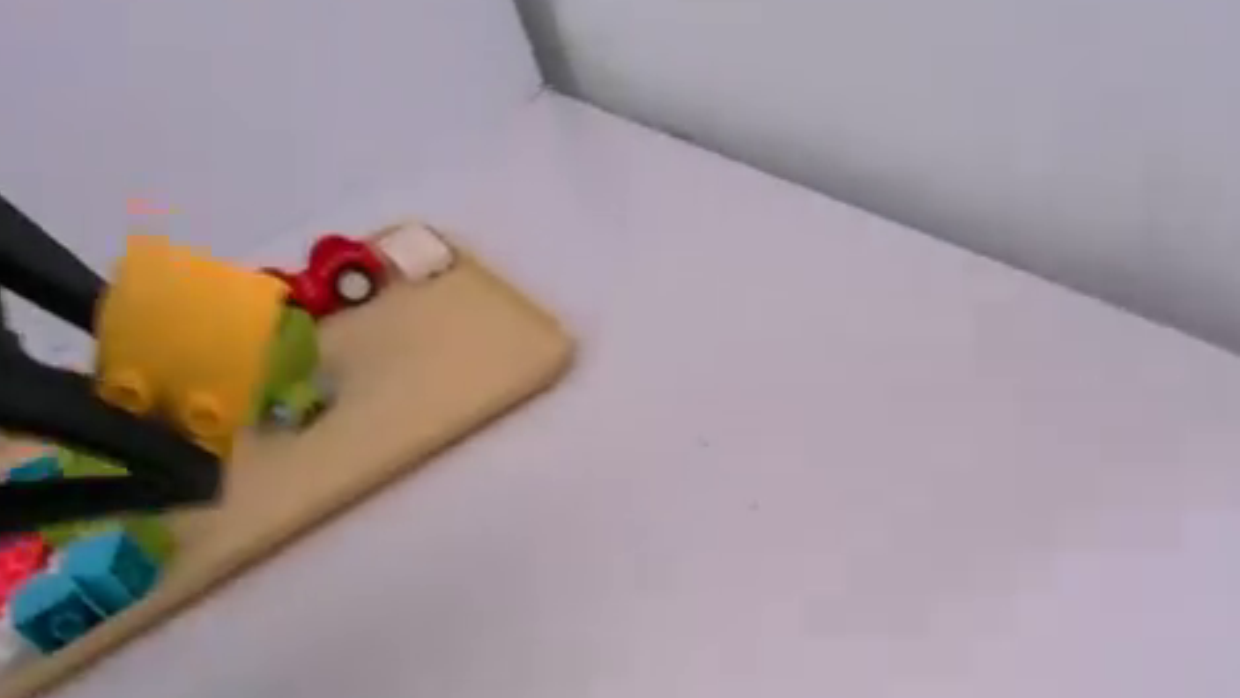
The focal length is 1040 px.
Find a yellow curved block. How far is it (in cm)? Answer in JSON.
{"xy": [186, 321], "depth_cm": 21.0}
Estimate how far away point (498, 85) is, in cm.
84.7
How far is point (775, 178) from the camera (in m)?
0.63
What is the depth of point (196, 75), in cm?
72.0
